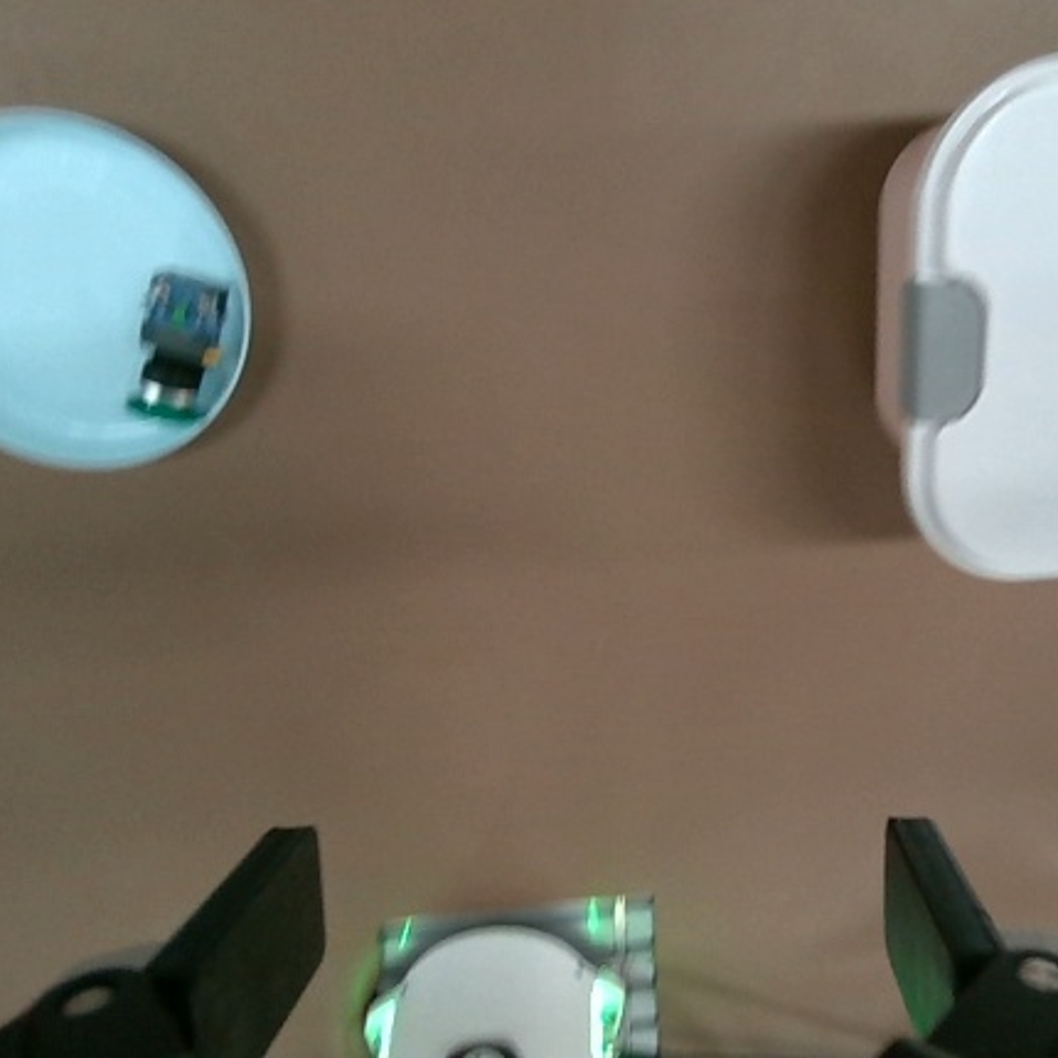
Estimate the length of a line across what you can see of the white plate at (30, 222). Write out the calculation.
Real span ≈ 18.8 cm
Edges: (62, 111), (62, 466)
Apparent span = 466 - 111 = 355 px
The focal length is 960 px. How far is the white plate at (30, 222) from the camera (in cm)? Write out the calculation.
Depth = focal length · real span / apparent span = 960 · 18.8 / 355 = 50.8 cm
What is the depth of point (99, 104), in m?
0.488
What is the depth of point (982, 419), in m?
0.430
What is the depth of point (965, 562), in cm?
45.8
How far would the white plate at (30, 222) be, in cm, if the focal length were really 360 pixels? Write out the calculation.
Depth = focal length · real span / apparent span = 360 · 18.8 / 355 = 19.1 cm
